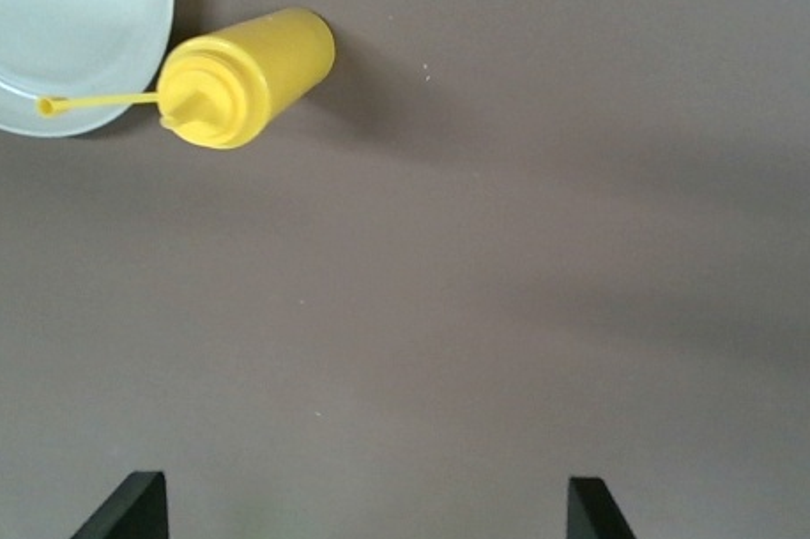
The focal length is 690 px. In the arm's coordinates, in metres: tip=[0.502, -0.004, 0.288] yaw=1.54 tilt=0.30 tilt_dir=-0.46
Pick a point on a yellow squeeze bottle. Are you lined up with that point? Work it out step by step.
Yellow squeeze bottle: at (227, 82)
Going straight down, the gripper lands at: (453, 166)
Error right in the image: about -0.081 m
Error up in the image: about 0.075 m
Image right, in the arm's axes = (cos(yaw), sin(yaw)) = (cos(1.54), sin(1.54)) = (0.031, 1.000)
Image up, in the arm's axes = (-sin(yaw), cos(yaw)) = (-1.000, 0.031)
Move = error right * image right + error up * image up = -0.081 * (0.031, 1.000) + 0.075 * (-1.000, 0.031) = (-0.078, -0.079) m
Goal = tip + move = (0.502, -0.004) + (-0.078, -0.079) = (0.424, -0.083) m
Length of the move = sqrt((-0.078)^2 + (-0.079)^2) = 0.111 m
Lined up (within 0.02 m)? 0.111 >= 0.02, so no
